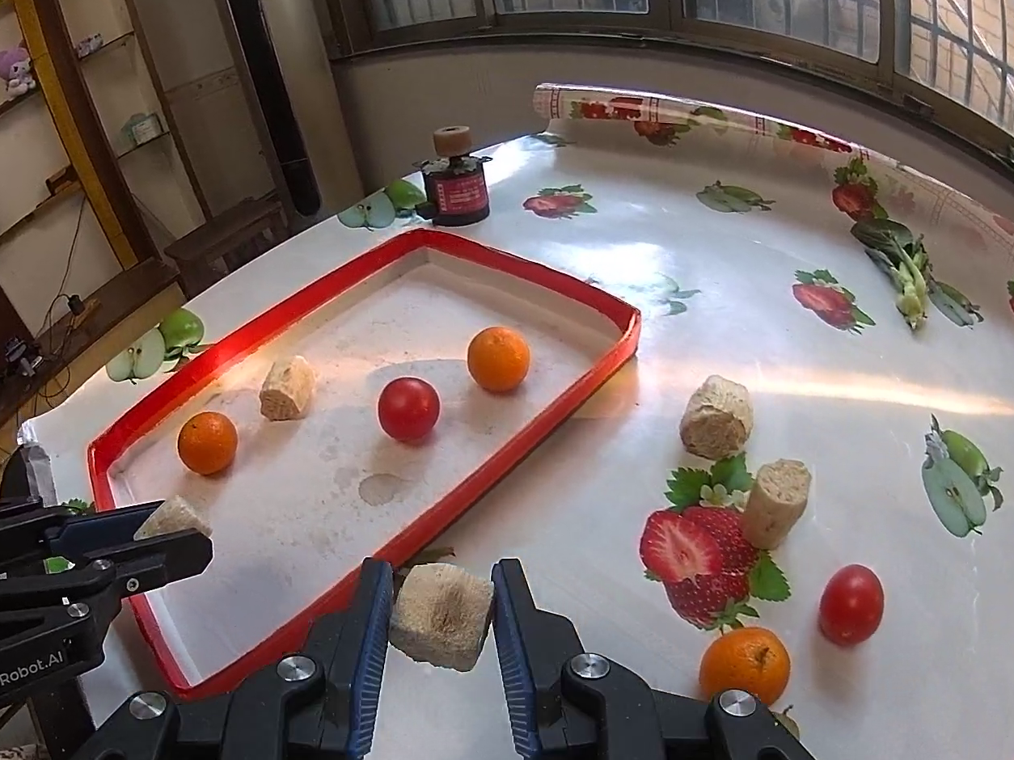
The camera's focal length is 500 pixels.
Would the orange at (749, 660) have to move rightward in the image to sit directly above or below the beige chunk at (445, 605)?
no
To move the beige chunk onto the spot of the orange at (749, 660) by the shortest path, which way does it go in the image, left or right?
right
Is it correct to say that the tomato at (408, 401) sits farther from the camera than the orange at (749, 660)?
yes
